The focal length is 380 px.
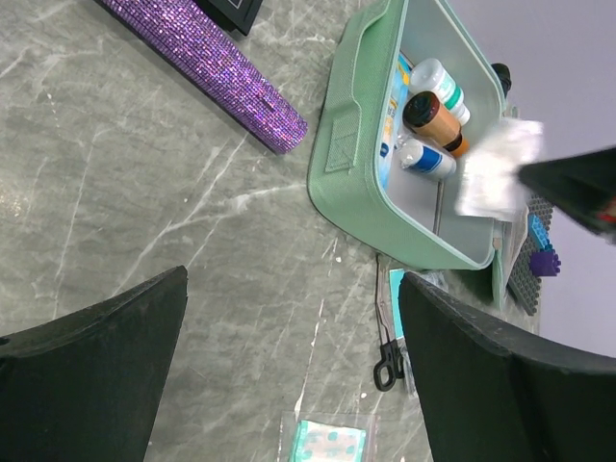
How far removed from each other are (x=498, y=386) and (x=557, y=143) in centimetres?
92.0

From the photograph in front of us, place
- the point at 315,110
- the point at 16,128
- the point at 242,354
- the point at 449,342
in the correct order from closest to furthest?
1. the point at 449,342
2. the point at 16,128
3. the point at 242,354
4. the point at 315,110

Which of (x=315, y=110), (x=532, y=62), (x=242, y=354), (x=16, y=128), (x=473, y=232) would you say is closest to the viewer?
(x=16, y=128)

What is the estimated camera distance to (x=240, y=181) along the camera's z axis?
30.7 cm

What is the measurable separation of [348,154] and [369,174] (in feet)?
0.10

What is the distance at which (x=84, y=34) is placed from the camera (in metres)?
0.24

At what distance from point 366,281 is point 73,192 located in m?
0.28

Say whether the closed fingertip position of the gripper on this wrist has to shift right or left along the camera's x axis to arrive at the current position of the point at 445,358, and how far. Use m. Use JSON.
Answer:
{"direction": "right", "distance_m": 0.043}

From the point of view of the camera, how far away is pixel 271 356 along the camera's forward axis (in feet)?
1.03

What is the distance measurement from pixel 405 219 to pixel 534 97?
1.894 ft

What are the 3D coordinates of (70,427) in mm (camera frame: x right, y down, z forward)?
(-49, 40, 77)

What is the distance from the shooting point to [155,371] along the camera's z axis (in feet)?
0.39

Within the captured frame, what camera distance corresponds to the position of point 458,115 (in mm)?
488

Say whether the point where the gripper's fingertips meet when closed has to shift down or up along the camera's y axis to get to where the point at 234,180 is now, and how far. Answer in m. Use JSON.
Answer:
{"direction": "up", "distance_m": 0.060}

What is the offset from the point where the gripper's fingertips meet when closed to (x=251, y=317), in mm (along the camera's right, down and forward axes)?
(-38, 50, 155)

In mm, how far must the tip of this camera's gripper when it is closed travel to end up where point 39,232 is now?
162

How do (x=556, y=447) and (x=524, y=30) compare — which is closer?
(x=556, y=447)

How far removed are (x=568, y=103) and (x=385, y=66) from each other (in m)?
0.57

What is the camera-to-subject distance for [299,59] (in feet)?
1.19

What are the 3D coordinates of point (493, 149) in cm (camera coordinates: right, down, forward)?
(16.1, -7.2, 32.3)

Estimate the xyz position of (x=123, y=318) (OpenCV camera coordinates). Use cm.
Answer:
(-4.8, 2.2, 9.8)

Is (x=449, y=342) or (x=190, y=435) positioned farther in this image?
(x=190, y=435)

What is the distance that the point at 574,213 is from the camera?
0.30 m

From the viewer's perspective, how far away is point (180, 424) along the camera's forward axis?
25.9 centimetres

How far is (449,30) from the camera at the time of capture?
1.357 feet

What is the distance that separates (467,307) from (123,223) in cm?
21.8

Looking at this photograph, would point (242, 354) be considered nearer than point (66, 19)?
No
